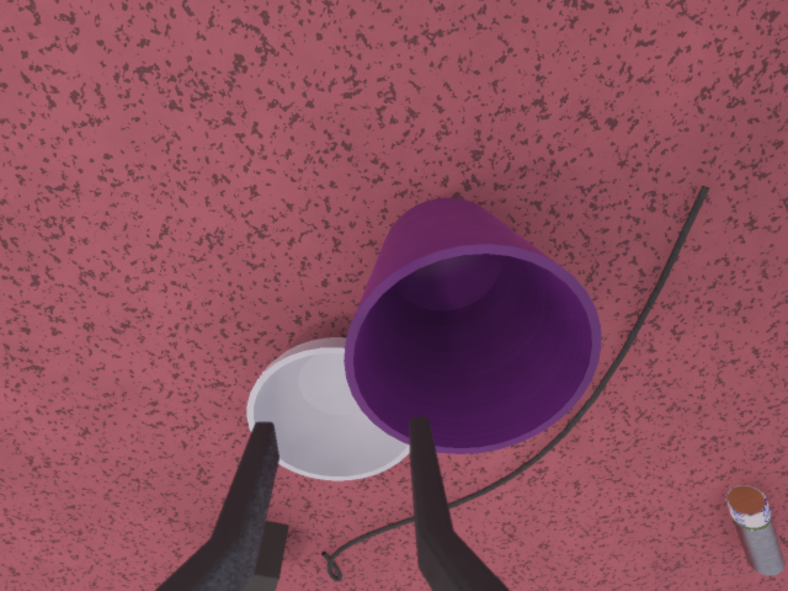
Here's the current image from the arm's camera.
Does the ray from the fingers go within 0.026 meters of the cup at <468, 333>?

no

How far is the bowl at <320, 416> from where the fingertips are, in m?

0.159 meters

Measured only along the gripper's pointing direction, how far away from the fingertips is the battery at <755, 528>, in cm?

10.3 centimeters

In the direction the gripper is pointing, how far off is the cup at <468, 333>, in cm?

10.3 centimeters

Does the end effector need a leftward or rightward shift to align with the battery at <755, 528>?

right

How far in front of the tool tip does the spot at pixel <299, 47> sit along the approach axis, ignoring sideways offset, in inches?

4.9 inches

